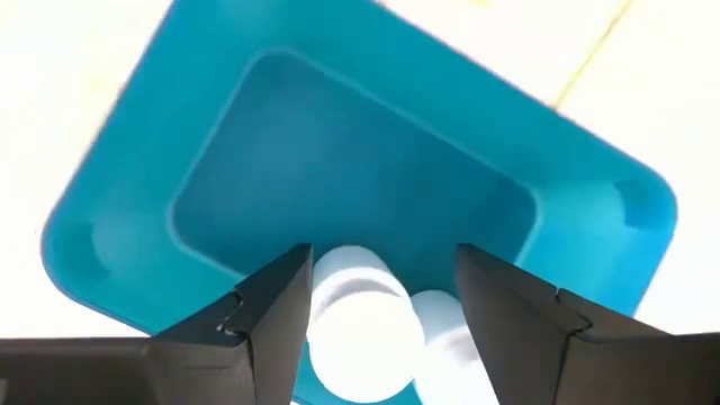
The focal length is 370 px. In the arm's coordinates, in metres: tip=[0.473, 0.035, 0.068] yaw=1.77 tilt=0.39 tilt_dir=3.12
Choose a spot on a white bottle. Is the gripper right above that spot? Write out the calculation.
White bottle: at (366, 339)
Going straight down, the gripper lands at: (366, 242)
Error right in the picture: about -0.008 m
Error up in the picture: about -0.023 m
Picture right, in the arm's axes = (cos(yaw), sin(yaw)) = (cos(1.77), sin(1.77)) = (-0.198, 0.980)
Picture up, in the arm's axes = (-sin(yaw), cos(yaw)) = (-0.980, -0.198)
Move = error right * picture right + error up * picture up = -0.008 * (-0.198, 0.980) + (-0.023) * (-0.980, -0.198) = (0.024, -0.003) m
New position = tip + move = (0.473, 0.035) + (0.024, -0.003) = (0.497, 0.032) m
Distance to move = sqrt(0.024^2 + (-0.003)^2) = 0.024 m
Lined up (within 0.02 m)? 0.024 >= 0.02, so no
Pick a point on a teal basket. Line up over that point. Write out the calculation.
Teal basket: at (306, 128)
Going straight down, the gripper lands at: (366, 242)
Error right in the picture: about -0.030 m
Error up in the picture: about 0.056 m
Picture right, in the arm's axes = (cos(yaw), sin(yaw)) = (cos(1.77), sin(1.77)) = (-0.198, 0.980)
Picture up, in the arm's axes = (-sin(yaw), cos(yaw)) = (-0.980, -0.198)
Move = error right * picture right + error up * picture up = -0.030 * (-0.198, 0.980) + 0.056 * (-0.980, -0.198) = (-0.049, -0.040) m
New position = tip + move = (0.473, 0.035) + (-0.049, -0.040) = (0.424, -0.005) m
Distance to move = sqrt((-0.049)^2 + (-0.040)^2) = 0.063 m
Lined up to begin with (within 0.02 m)? 0.063 >= 0.02, so no
